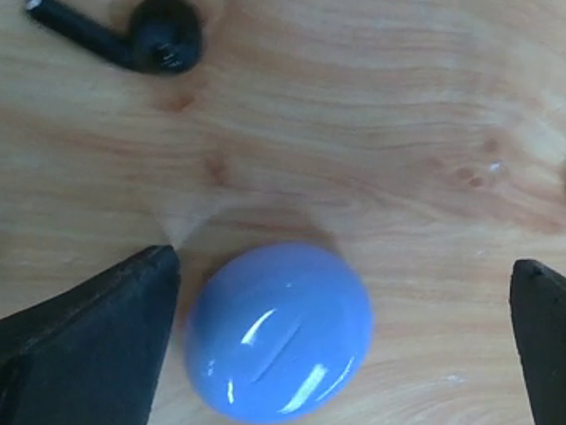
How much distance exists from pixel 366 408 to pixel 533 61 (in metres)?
0.12

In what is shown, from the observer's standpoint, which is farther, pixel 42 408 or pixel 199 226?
pixel 199 226

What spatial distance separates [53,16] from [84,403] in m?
0.07

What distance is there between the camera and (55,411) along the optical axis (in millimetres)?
94

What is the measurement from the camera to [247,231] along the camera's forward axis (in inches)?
6.27

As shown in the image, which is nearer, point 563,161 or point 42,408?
point 42,408

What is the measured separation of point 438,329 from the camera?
198 mm

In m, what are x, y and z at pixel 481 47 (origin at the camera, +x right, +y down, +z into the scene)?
(0.052, -0.043, 0.157)

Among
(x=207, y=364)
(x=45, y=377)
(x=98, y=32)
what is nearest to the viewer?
(x=45, y=377)

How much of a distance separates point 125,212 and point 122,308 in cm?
3.3

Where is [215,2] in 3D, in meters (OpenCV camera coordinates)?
(-0.014, -0.044, 0.132)

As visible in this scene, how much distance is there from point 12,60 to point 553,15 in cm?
13.2

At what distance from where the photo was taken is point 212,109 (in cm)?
14.2

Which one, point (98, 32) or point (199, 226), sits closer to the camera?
point (98, 32)

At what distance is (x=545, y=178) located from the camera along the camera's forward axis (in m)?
0.18

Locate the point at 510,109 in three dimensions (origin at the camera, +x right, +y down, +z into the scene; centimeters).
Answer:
(6.4, -2.9, 16.9)

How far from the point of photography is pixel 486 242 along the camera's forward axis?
18.8 centimetres

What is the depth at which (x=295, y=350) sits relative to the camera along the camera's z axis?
149mm

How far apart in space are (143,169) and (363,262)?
0.07 meters

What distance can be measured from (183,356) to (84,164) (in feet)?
0.20

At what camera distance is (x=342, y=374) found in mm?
159

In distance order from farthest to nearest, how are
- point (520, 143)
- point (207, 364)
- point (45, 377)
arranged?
1. point (520, 143)
2. point (207, 364)
3. point (45, 377)

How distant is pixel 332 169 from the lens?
0.16m
